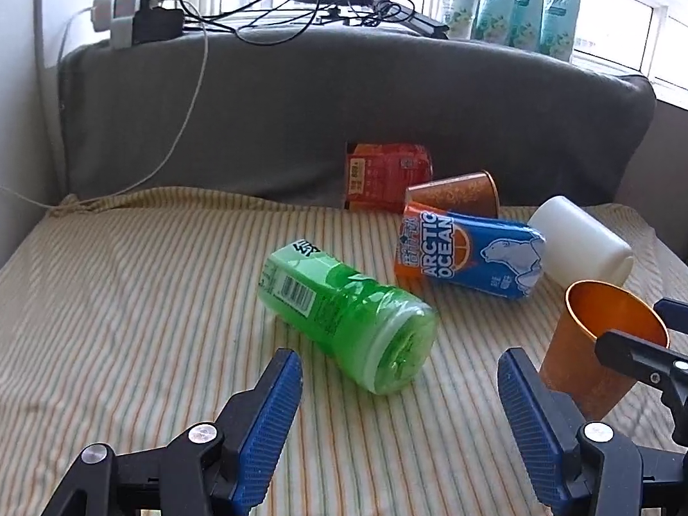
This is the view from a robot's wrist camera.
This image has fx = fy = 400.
**If the arm adds an item to the right end of the row formed by the green bottle near (x=343, y=314) and the cup, which one does it go next to, the green bottle near (x=343, y=314) or the cup?**
the cup

**Which side edge of the image does the cup fail to be nearer to than the green bottle near (x=343, y=314), right or left?**
left

